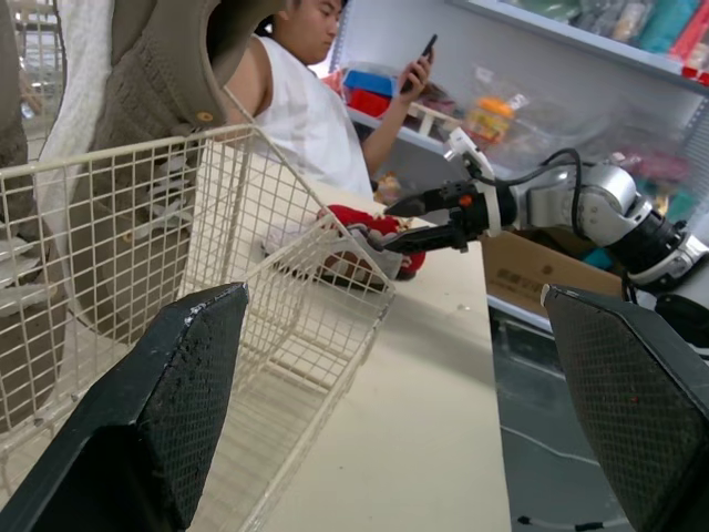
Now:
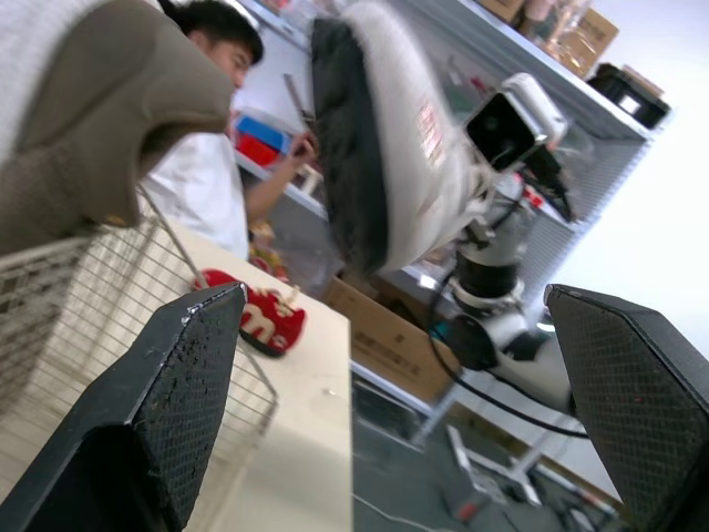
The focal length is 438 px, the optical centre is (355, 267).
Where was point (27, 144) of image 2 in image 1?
[116, 54]
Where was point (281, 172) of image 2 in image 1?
[392, 114]
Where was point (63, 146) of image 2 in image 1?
[143, 44]
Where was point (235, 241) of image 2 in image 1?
[359, 189]
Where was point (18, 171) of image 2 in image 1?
[116, 79]
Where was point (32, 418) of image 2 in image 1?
hidden
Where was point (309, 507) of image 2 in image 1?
[450, 407]
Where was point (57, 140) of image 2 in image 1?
[137, 40]
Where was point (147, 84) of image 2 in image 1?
out of view
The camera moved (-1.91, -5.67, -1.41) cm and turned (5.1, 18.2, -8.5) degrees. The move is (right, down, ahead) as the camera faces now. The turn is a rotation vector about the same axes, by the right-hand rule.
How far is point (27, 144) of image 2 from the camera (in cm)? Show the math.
Match in image 1: (116, 54)
Lens distortion: small
Without the rotation = (116, 54) rotated by (-5.1, -18.2, 8.5) degrees = (-47, 3)
Shift in y = 3 - 144 = -141 px
Pixels from centre = 3 - 267 = -264 px
Depth = (focal length · move down - pixels from centre · move ahead) / shift = (438 · (-5.67) - (-264) · (-1.41)) / (-141) = (-2483.46 - 372.24) / (-141) = -2855.7 / (-141) = 20.3 cm
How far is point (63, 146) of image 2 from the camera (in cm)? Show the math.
Match in image 1: (143, 44)
Lens distortion: small
Without the rotation = (143, 44) rotated by (-5.1, -18.2, 8.5) degrees = (-6, 3)
Shift in y = 3 - 146 = -143 px
Pixels from centre = 3 - 267 = -264 px
Depth = (focal length · move down - pixels from centre · move ahead) / shift = (438 · (-5.67) - (-264) · (-1.41)) / (-143) = (-2483.46 - 372.24) / (-143) = -2855.7 / (-143) = 20.0 cm
